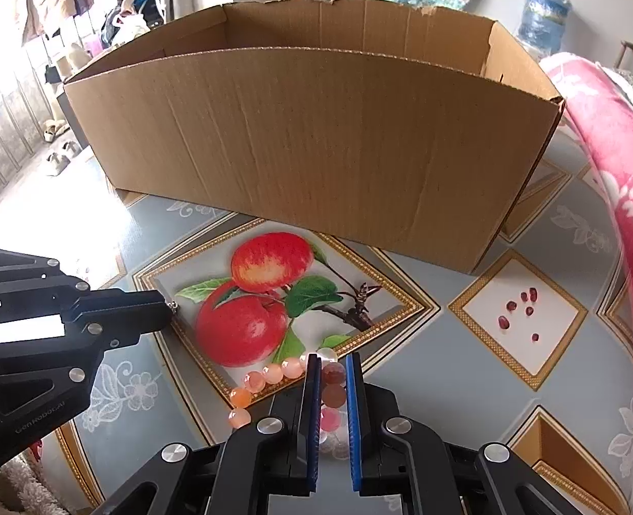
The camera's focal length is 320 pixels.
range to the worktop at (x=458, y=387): 5.0 inches.
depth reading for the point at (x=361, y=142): 4.9 inches.
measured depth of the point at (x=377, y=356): 5.6 inches.
